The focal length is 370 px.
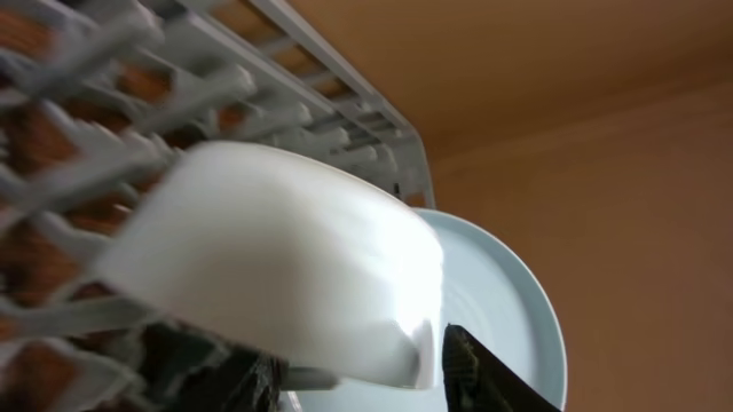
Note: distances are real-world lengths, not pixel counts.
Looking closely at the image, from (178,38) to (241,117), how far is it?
0.08 meters

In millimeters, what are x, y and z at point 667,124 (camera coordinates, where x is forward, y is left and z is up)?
(468, -387, 103)

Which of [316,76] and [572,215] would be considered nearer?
[316,76]

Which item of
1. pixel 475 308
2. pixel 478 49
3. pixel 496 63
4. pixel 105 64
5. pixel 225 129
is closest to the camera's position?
pixel 105 64

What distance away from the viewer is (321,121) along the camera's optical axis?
0.34 m

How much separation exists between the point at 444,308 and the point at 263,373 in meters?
0.20

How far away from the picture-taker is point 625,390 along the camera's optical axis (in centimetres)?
44.6

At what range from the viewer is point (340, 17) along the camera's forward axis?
254 mm

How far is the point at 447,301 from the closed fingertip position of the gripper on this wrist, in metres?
0.17

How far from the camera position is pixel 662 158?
466 millimetres

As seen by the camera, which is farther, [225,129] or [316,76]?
[316,76]

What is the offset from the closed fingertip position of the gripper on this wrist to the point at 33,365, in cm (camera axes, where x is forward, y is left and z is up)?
(5.1, 13.0, -2.9)

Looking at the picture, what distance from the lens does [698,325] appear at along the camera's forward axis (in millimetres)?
430

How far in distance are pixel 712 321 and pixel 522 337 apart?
0.36 m

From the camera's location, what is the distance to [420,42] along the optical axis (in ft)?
0.98

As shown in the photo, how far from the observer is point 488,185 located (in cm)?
54.5

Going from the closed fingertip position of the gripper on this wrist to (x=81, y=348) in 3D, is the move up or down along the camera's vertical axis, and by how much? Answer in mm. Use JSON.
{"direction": "down", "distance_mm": 26}

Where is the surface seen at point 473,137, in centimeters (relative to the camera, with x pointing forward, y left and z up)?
(52.9, -15.8, 9.6)

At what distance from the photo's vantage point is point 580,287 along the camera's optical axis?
0.48 meters

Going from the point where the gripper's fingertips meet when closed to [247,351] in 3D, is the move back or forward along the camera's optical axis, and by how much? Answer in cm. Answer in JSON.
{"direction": "back", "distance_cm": 2.1}

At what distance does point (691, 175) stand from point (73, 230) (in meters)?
0.61

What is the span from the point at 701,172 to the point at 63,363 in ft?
2.04

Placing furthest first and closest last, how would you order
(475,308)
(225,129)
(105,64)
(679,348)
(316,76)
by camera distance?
(679,348) > (316,76) > (225,129) > (475,308) > (105,64)

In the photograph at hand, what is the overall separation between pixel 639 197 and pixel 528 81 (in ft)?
0.73

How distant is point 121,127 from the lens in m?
0.20

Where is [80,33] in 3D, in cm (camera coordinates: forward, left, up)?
(14.7, 11.3, 6.8)

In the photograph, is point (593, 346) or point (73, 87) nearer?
point (73, 87)
